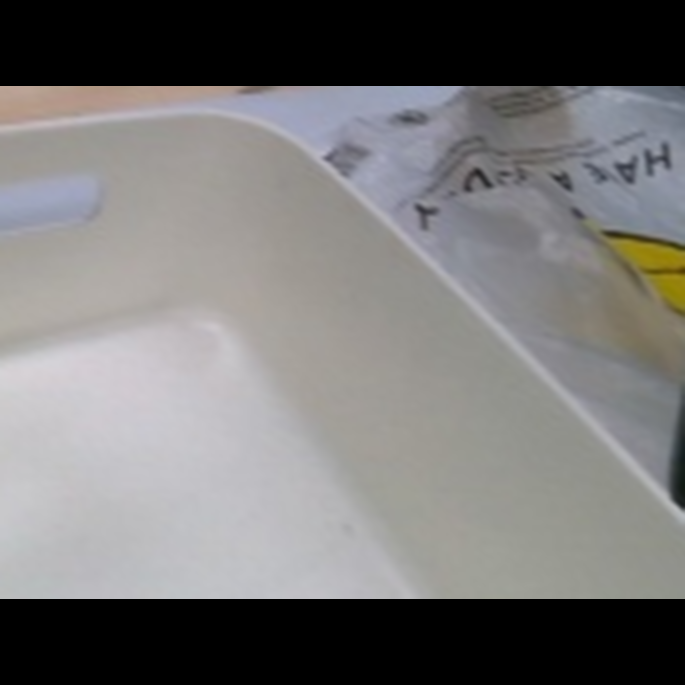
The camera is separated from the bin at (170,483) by 11.5 inches.
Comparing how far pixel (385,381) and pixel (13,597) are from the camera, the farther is pixel (385,381).
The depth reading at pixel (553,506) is 9.6 inches.
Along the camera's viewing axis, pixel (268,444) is 12.4 inches out.
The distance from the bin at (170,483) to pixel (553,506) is 4.9 inches.
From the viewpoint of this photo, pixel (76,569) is 10.2 inches away.
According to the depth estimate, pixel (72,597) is 10.0 inches from the camera.
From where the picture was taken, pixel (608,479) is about 9.0 inches away.
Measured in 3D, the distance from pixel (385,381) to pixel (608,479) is 3.2 inches.
